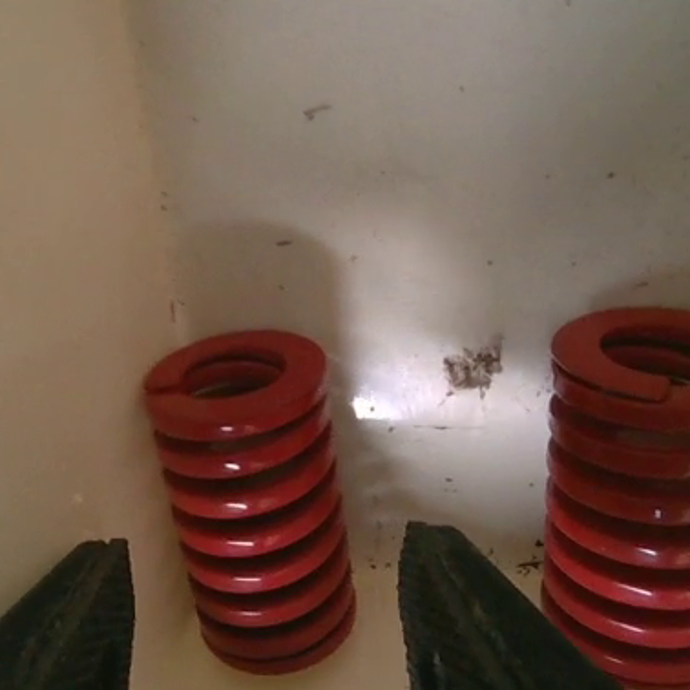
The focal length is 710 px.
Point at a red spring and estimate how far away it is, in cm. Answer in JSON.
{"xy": [238, 411], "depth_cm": 10.8}
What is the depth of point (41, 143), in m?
0.096
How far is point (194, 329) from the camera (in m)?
0.129
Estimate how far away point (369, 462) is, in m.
0.133
